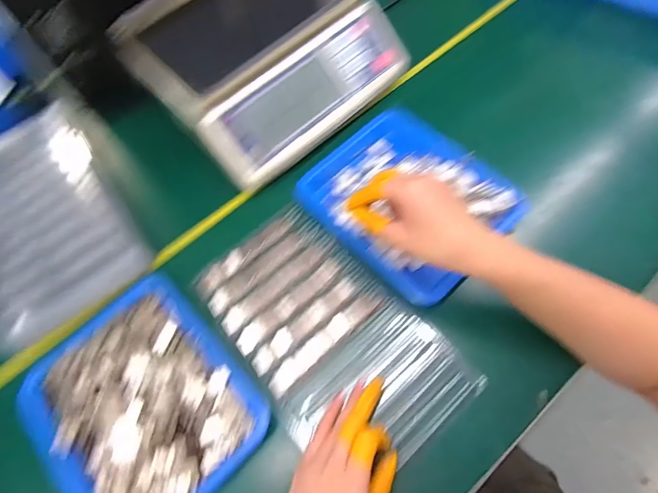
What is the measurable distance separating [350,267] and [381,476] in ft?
0.66

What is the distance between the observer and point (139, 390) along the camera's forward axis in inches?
14.05

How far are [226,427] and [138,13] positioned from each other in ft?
1.68

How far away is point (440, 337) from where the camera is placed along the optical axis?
383 mm

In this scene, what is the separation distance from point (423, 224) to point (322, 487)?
9.09 inches

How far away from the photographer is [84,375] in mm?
372

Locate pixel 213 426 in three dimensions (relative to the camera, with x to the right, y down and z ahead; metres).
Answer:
(-0.109, 0.171, 0.359)

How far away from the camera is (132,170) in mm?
539

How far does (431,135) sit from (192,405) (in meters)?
0.41

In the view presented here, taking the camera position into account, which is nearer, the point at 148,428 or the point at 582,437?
the point at 148,428

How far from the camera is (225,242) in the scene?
45.8 centimetres

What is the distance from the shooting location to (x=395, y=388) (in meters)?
0.37

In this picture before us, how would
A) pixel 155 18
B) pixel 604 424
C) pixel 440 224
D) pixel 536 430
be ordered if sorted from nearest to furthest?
pixel 440 224 → pixel 155 18 → pixel 604 424 → pixel 536 430

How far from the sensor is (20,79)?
0.58 metres

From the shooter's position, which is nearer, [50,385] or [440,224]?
[440,224]

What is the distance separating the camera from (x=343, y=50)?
492 millimetres

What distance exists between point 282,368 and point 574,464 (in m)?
1.16

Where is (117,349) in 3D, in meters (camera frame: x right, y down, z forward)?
(-0.213, 0.104, 0.383)

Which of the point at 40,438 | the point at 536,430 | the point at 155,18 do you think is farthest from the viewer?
the point at 536,430

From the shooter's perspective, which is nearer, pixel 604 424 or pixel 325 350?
pixel 325 350

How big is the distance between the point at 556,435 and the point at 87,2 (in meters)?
1.48

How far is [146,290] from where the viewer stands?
1.399 feet

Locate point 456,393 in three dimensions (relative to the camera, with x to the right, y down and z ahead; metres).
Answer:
(0.122, 0.141, 0.362)
